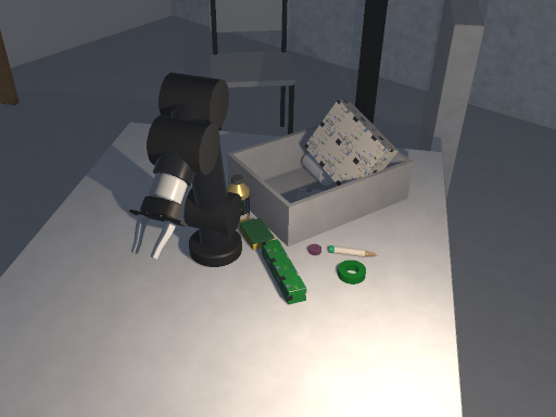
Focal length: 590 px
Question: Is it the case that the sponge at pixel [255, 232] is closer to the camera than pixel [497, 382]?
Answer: yes

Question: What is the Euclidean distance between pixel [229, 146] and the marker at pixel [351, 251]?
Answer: 0.63 m

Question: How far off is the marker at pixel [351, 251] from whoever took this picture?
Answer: 1.44 m

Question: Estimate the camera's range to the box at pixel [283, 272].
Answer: 1.33 m

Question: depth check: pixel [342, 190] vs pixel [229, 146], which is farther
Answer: pixel [229, 146]

